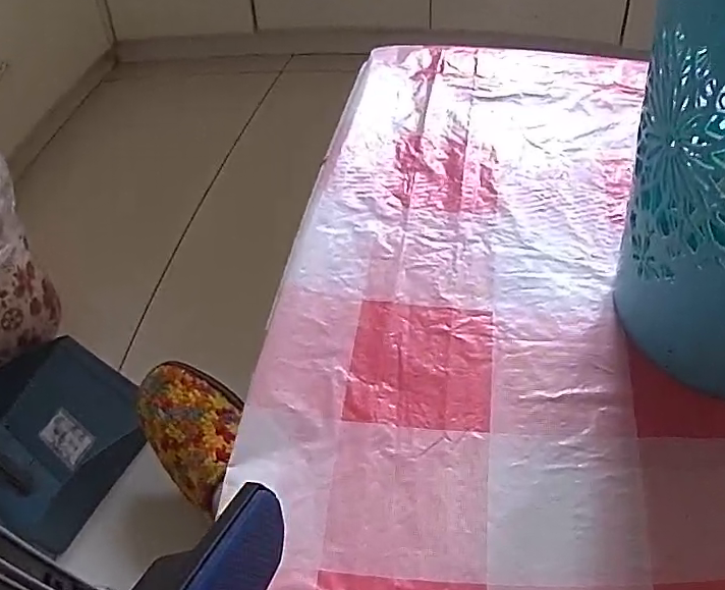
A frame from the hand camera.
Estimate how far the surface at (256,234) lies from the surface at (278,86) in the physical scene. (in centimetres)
41.9 centimetres
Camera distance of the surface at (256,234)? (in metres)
0.956 metres
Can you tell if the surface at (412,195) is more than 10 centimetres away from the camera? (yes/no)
yes
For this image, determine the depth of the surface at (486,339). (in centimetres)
24.8 centimetres
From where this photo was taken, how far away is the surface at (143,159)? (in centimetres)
111.7 centimetres
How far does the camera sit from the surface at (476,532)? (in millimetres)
197 millimetres
